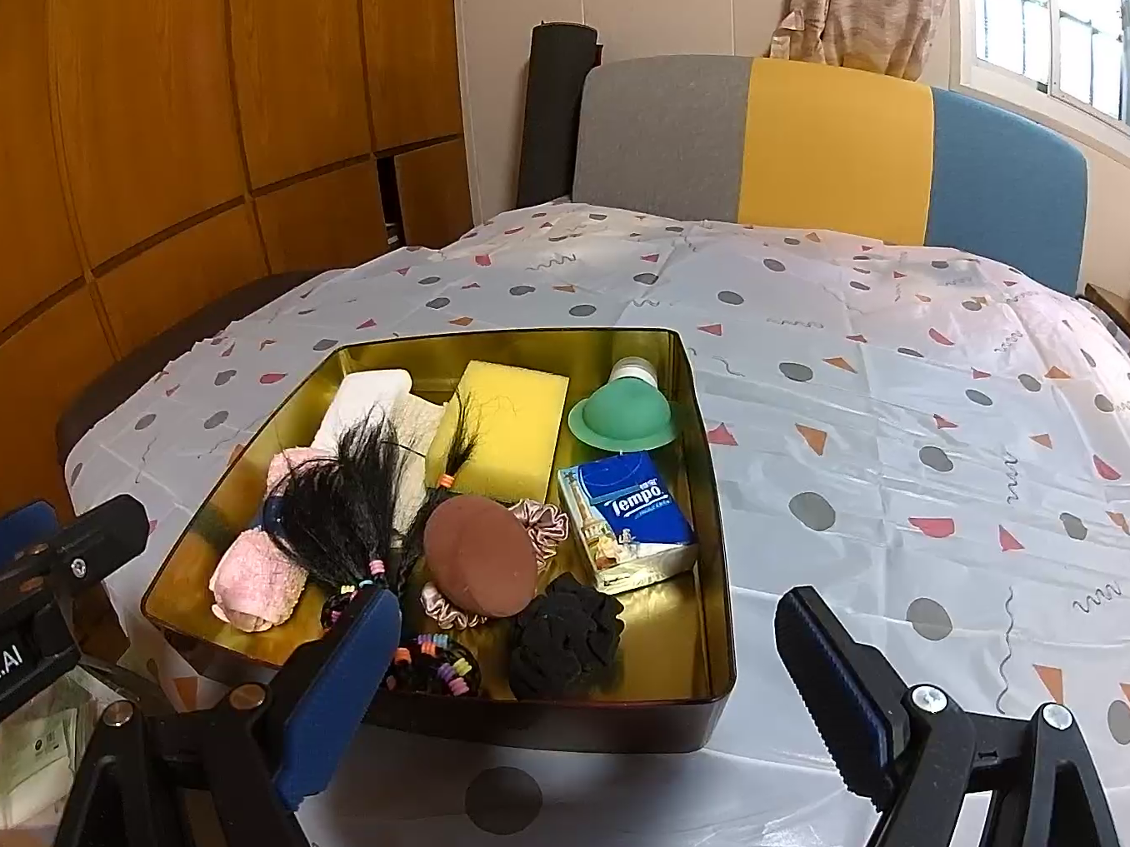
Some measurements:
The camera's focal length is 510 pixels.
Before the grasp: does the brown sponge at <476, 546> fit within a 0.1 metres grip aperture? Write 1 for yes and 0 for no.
1
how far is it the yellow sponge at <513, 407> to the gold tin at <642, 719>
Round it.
0.20 metres.
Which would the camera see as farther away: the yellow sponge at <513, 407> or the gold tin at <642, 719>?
The yellow sponge.
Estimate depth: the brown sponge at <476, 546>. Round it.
0.20 metres.
